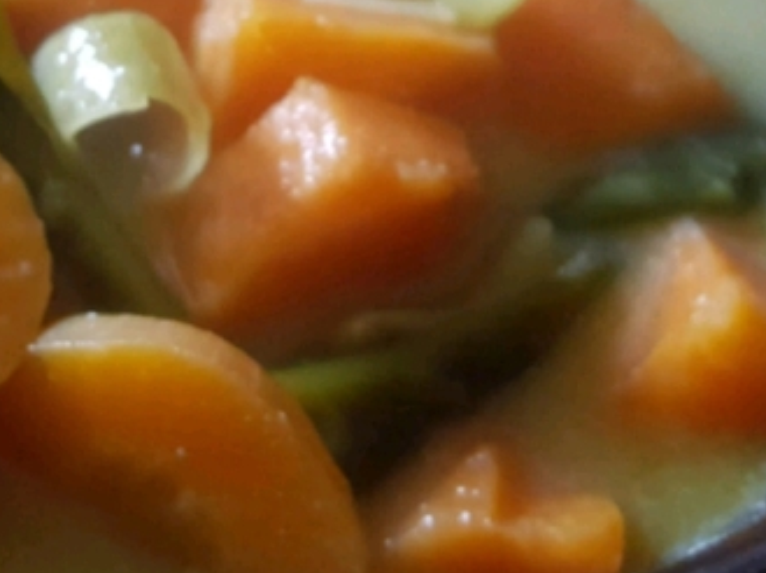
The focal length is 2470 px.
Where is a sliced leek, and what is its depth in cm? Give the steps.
Location: (126, 101)
Edges: (66, 26), (189, 182)
Apparent size = √((189 − 66)² + (182 − 26)²) = 199 px
True size ≈ 1.7 cm
Distance from the camera = focal length × true size ÷ apparent size = 2470 × 1.7 ÷ 199 = 21.1 cm
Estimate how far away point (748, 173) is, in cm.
21.8
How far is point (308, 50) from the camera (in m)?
0.21
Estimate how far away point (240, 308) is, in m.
0.20
